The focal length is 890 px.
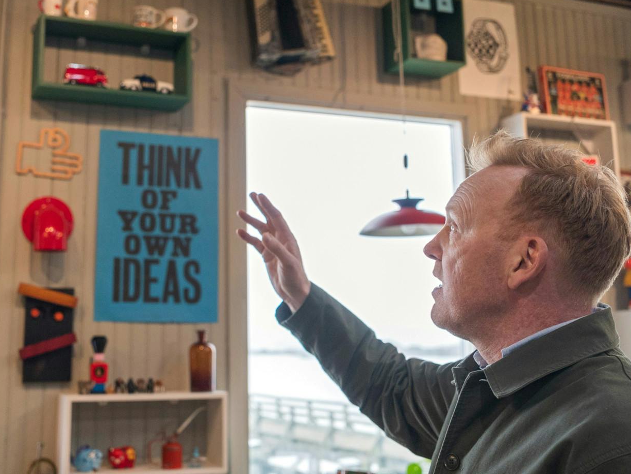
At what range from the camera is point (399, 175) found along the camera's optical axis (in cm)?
424

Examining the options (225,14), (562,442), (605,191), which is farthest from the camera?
(225,14)

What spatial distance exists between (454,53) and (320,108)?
688mm

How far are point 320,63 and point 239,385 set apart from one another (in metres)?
1.45

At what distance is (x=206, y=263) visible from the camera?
363 cm

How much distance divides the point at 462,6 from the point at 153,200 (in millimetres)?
1758

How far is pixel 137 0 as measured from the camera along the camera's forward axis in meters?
3.68

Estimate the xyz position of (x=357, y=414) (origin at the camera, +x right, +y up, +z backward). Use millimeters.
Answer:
(175, -760, -3950)

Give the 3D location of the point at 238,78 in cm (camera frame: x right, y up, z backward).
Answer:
(-34, 69, -382)

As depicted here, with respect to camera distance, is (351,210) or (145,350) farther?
(351,210)

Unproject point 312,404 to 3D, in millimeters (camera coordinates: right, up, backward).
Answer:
(-18, -718, -3937)

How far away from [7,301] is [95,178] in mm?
588

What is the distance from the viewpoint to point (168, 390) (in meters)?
3.50

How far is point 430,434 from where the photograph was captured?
2061 millimetres

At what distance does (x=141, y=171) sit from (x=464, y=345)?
5.73 ft

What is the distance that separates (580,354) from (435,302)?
33cm

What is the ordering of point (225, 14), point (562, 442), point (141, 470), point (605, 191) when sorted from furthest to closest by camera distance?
point (225, 14)
point (141, 470)
point (605, 191)
point (562, 442)

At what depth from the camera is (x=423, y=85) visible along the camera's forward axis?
426cm

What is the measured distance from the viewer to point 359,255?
13.4ft

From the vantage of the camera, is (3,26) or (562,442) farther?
(3,26)

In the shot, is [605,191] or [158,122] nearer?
[605,191]

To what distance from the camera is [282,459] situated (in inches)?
150

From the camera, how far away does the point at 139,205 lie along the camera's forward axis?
3532 millimetres
